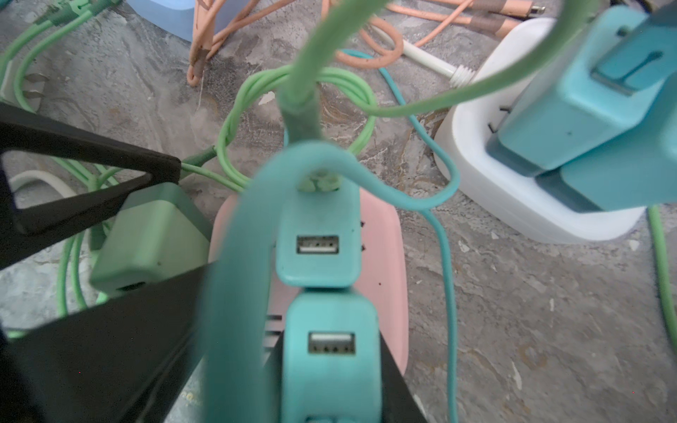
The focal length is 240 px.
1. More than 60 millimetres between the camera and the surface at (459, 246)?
Yes
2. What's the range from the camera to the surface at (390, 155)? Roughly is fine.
154 millimetres
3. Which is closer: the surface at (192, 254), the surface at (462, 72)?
The surface at (192, 254)
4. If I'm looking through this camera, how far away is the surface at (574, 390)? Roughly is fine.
126 millimetres
